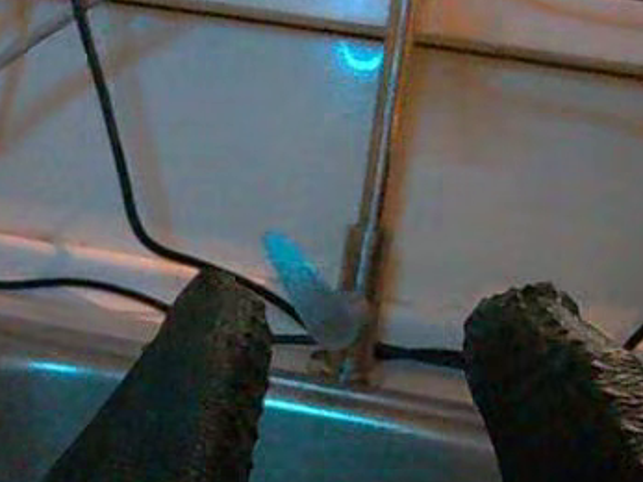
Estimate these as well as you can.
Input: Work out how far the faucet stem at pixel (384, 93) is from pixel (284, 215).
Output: They're about 98 millimetres apart.
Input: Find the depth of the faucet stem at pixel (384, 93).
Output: About 391 millimetres from the camera.
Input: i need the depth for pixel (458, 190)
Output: About 441 millimetres.
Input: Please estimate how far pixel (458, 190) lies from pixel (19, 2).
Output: approx 289 millimetres
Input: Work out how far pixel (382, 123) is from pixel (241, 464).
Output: ~334 millimetres
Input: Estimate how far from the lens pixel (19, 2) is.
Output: Close to 454 millimetres.
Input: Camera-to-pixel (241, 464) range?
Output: Somewhere near 72 millimetres.
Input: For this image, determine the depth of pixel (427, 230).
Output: 448 millimetres or so.
